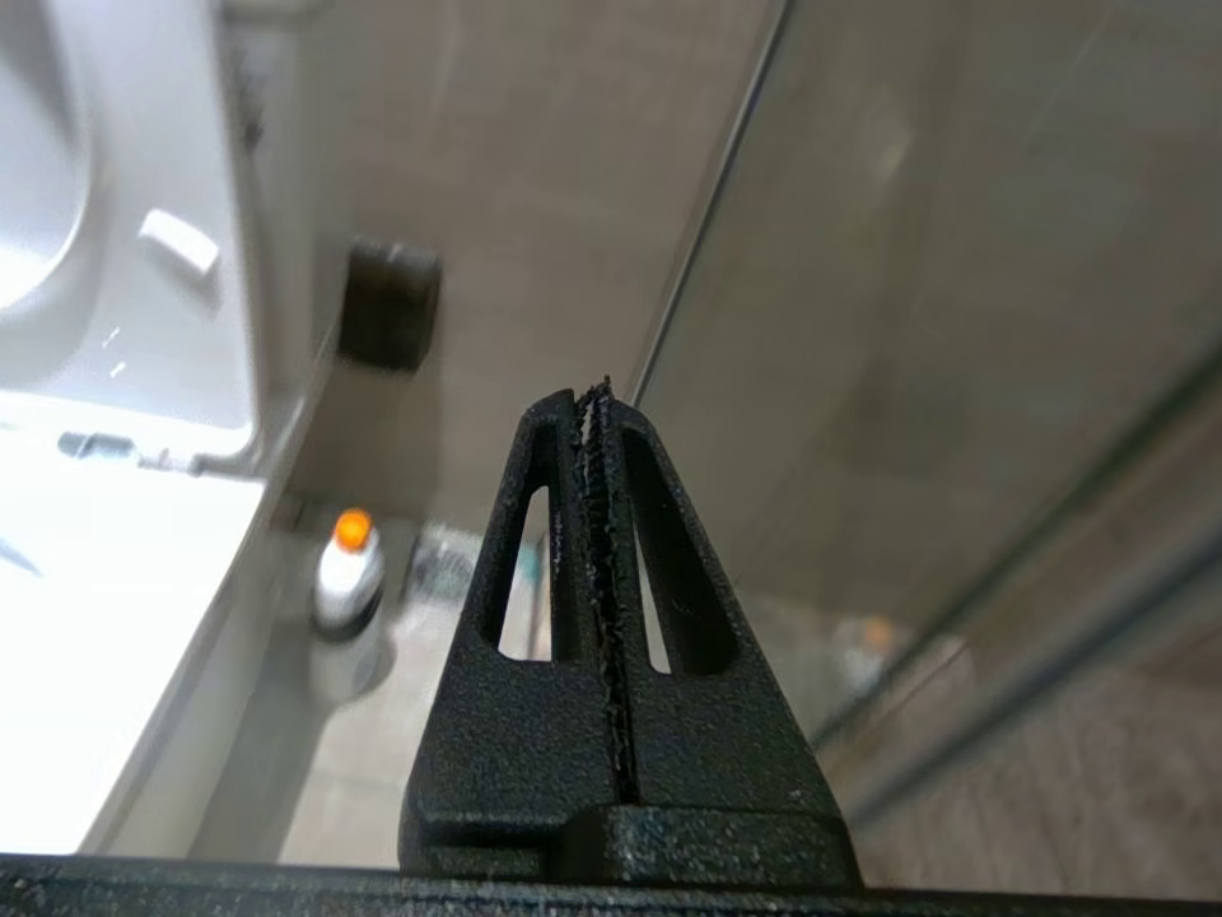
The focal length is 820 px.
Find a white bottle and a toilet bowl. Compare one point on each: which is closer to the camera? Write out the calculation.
White bottle: at (349, 583), depth ≈ 77.3 cm
Toilet bowl: at (15, 269), depth ≈ 49.5 cm
Comparison: 49.5 < 77.3
Closer: toilet bowl
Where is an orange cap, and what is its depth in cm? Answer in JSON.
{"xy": [354, 524], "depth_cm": 76.1}
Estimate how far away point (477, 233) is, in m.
0.799
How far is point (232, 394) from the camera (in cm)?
52.8
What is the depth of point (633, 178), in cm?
75.2
